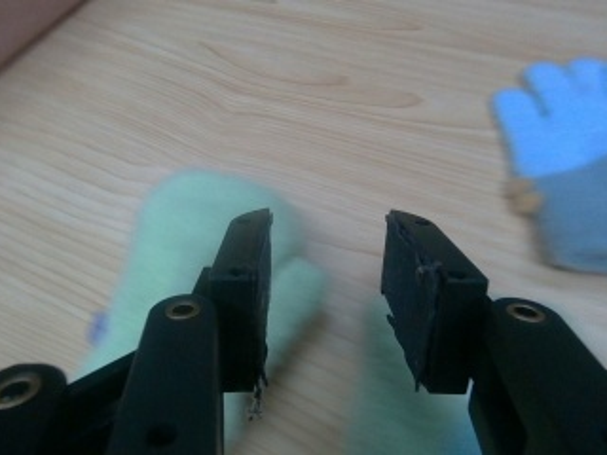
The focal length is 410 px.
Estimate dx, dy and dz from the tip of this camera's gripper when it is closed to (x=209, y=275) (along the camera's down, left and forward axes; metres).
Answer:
(0.003, 0.022, -0.036)

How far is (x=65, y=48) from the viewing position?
10.28 inches

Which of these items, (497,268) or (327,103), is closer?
(497,268)

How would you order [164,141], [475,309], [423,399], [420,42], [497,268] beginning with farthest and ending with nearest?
[420,42], [164,141], [497,268], [423,399], [475,309]

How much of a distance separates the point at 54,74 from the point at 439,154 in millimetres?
232

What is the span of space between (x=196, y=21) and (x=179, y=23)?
0.038 ft

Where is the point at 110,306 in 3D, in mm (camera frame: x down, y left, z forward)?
(32, 79, 165)

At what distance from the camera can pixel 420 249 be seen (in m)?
0.088

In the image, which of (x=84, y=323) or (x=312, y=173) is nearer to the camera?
(x=84, y=323)

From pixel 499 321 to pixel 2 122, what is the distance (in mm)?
269

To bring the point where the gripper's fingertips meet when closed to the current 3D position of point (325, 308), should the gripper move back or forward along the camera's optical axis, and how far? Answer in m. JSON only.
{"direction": "forward", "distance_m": 0.050}

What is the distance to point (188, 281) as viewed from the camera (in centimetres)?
14.2

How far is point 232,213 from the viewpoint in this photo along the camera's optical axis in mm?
160

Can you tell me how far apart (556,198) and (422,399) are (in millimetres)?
99

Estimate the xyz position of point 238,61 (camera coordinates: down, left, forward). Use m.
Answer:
(-0.100, 0.039, 0.246)

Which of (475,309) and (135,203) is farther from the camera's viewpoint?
(135,203)

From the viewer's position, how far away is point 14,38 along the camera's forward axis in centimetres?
25.0

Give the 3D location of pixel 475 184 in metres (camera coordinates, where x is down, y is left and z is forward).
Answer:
(-0.019, -0.078, 0.191)

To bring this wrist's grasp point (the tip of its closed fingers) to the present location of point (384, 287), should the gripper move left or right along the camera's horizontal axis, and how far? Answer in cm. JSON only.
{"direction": "right", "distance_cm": 1.8}

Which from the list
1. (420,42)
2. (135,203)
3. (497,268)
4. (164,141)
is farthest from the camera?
(420,42)

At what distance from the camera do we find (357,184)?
194mm

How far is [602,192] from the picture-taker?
0.556ft

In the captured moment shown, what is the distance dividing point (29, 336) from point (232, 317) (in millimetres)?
131

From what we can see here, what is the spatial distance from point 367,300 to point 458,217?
5.7 centimetres

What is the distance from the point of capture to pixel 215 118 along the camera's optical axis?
221 millimetres

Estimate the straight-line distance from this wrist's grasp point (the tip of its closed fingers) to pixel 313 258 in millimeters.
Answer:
62

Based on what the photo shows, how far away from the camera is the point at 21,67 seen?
25.3 cm
